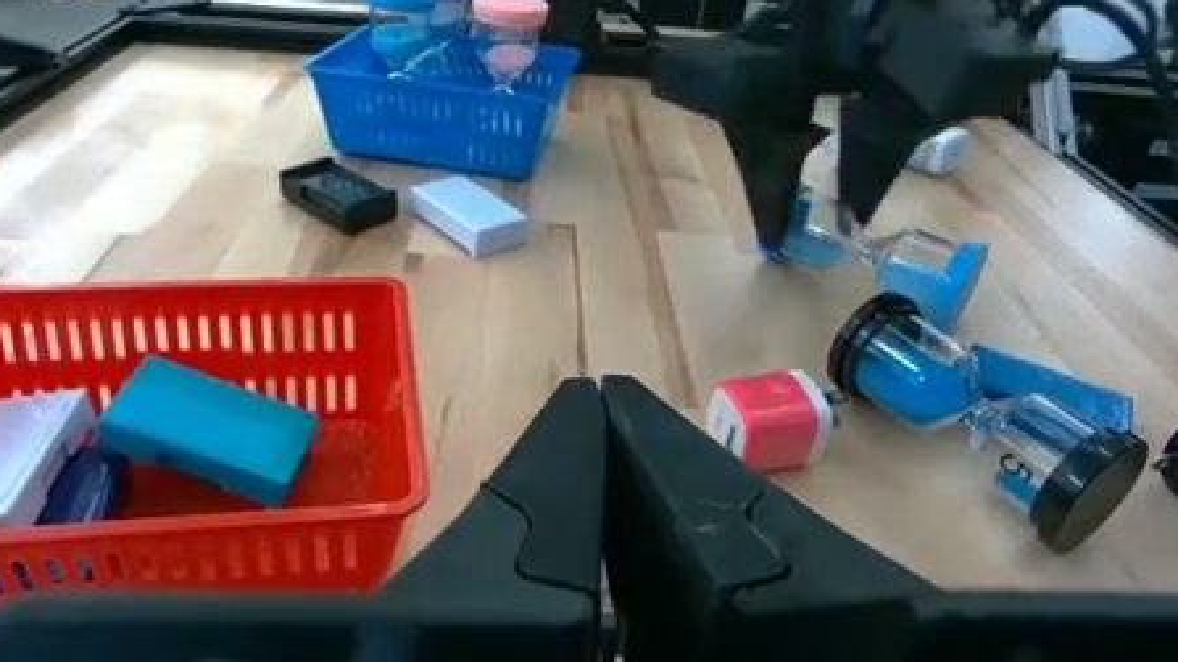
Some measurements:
| direct distance the teal block @ column 206, row 425–the red bin @ column 93, row 449 | 3.5 cm. |
| measured depth of the red bin | 26.5 cm. |
| the teal block camera distance | 27.1 cm. |
| the teal block size along longest axis | 6.3 cm. |
| the teal block grip opening | 3.4 cm. |
